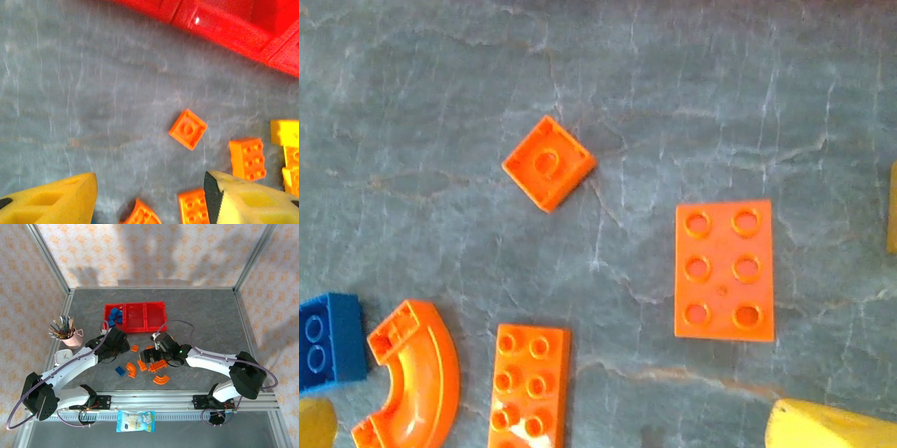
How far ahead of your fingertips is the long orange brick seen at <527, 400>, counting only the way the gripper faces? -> 0.067 m
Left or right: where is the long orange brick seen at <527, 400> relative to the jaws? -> Left
